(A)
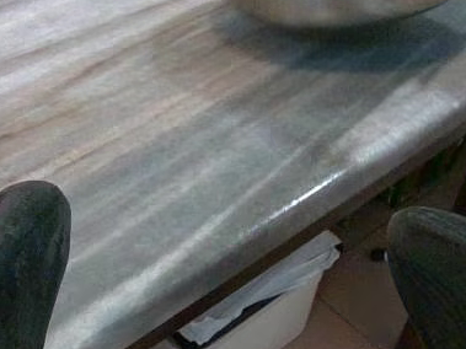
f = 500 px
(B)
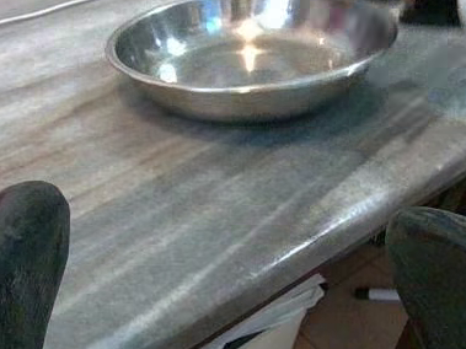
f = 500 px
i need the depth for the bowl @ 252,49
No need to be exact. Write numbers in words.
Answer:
Thirty-three centimetres.
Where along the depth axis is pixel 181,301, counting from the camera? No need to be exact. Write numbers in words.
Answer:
Seventeen centimetres.
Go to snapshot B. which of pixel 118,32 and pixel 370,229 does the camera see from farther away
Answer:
Pixel 118,32.
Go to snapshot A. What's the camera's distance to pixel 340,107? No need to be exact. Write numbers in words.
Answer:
Twenty-three centimetres.
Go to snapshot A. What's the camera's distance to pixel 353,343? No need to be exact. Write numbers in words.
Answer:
Ninety-three centimetres.
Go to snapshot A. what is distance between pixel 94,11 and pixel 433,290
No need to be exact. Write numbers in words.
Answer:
Thirty-one centimetres.
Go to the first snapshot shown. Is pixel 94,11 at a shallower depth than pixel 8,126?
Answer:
No.
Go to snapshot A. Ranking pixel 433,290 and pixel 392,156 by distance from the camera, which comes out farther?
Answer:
Pixel 392,156.
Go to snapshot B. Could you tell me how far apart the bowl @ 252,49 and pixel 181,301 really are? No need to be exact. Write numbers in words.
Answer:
Twenty centimetres.
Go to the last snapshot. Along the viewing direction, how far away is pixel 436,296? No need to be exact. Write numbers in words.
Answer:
Nine centimetres.
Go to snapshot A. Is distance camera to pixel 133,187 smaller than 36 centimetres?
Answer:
Yes.
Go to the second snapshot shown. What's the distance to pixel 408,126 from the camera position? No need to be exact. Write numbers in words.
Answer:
Twenty-seven centimetres.
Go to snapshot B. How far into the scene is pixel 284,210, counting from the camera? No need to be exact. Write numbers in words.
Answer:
Twenty-one centimetres.
